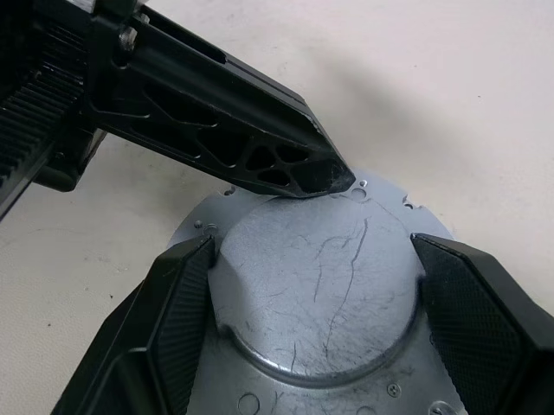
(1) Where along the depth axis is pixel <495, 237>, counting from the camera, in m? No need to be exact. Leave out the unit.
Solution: 0.12
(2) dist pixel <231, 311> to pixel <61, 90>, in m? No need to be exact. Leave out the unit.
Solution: 0.06
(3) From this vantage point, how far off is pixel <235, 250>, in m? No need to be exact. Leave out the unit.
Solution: 0.09
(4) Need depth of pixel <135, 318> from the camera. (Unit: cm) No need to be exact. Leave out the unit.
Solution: 6
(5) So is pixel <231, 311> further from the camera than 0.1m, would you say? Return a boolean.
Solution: False
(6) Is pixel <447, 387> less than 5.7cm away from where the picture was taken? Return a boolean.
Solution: False
